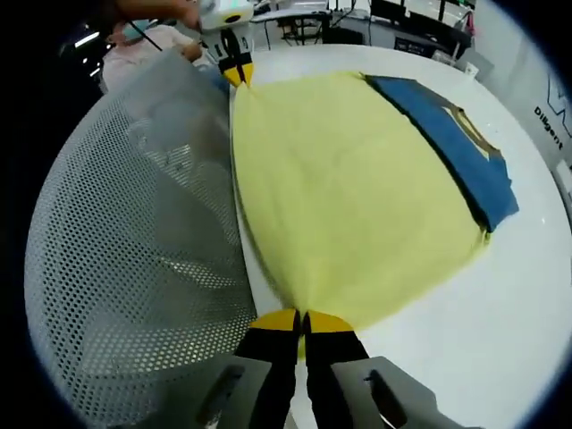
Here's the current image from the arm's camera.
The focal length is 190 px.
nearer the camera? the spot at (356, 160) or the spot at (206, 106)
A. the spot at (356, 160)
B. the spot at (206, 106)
A
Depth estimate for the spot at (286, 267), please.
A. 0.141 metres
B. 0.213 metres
A
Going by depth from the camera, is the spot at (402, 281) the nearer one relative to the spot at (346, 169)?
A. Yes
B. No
A
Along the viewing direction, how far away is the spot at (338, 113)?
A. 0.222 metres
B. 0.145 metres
A
